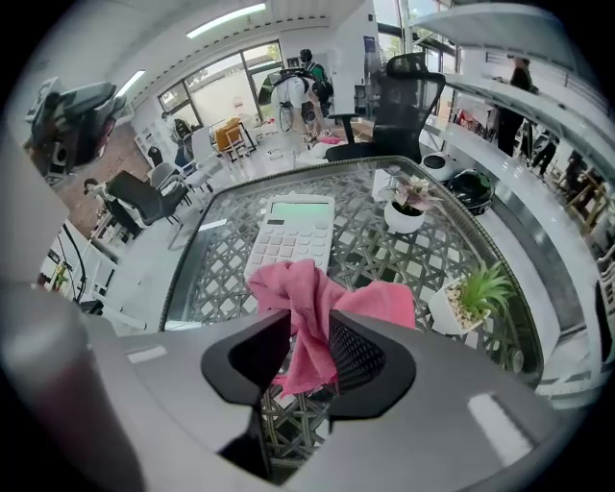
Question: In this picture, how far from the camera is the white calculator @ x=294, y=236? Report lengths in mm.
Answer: about 211 mm

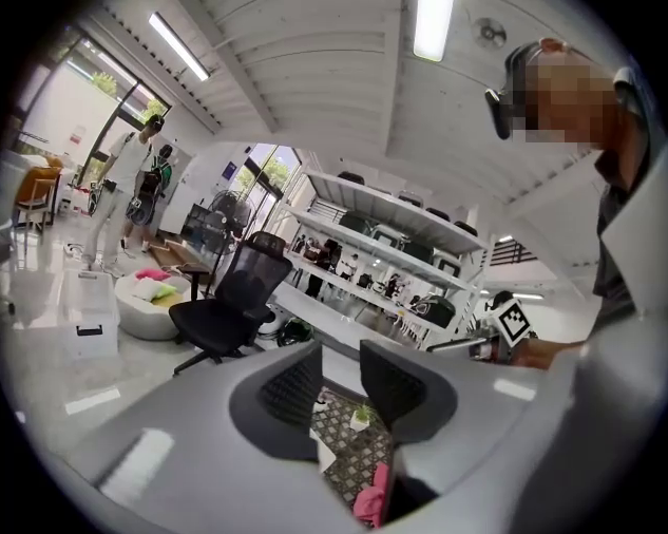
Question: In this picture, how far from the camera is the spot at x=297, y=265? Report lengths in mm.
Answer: about 1338 mm

